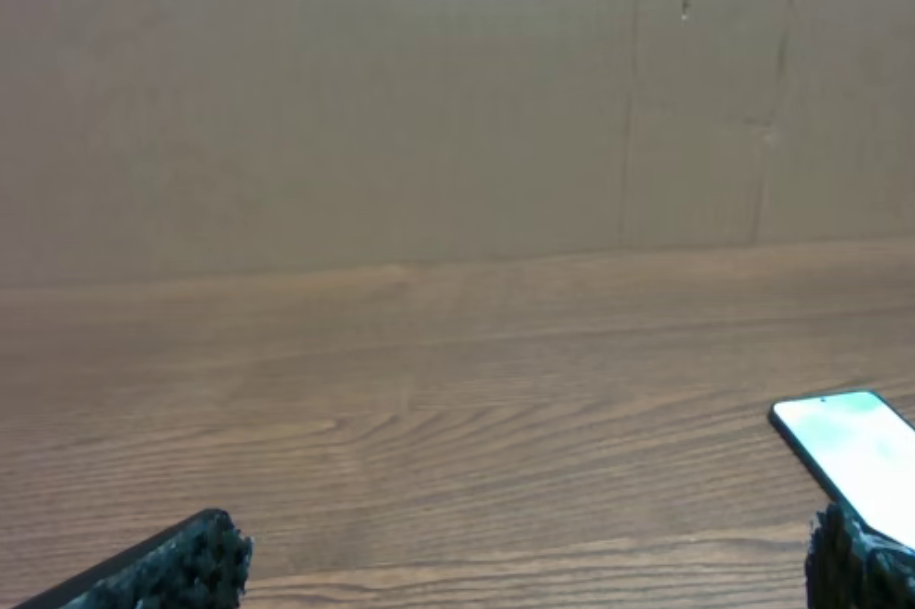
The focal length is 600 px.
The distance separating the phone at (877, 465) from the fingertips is 12 inches.
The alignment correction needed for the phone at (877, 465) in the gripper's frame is 8 inches to the right and 6 inches down.
